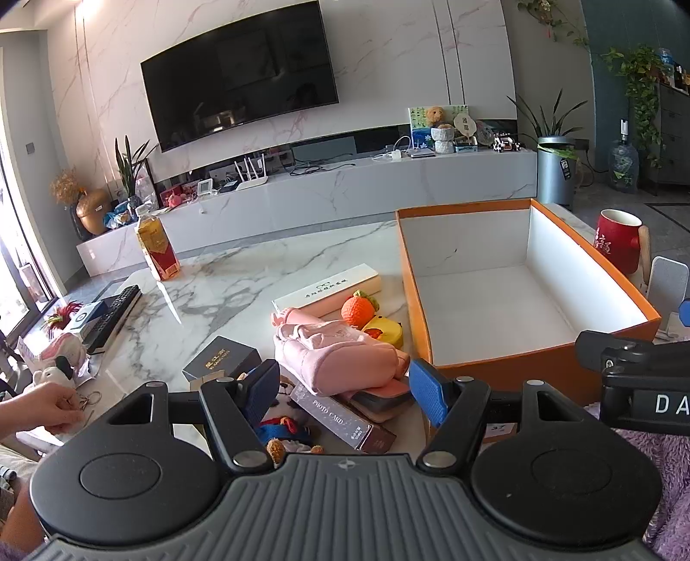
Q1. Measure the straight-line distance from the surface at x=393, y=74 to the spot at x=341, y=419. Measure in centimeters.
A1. 200.2 cm.

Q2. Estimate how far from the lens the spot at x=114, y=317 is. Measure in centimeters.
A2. 52.9 cm.

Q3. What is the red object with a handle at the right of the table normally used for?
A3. Drinking hot drinks

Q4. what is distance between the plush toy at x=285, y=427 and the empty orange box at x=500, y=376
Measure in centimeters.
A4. 18.1 cm.

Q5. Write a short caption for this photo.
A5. A robot gripper reaches over a cluttered marble table in a bright living room.

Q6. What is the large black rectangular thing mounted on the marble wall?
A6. A television

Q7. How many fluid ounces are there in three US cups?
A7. Three US cups hold 24 US fluid ounces.

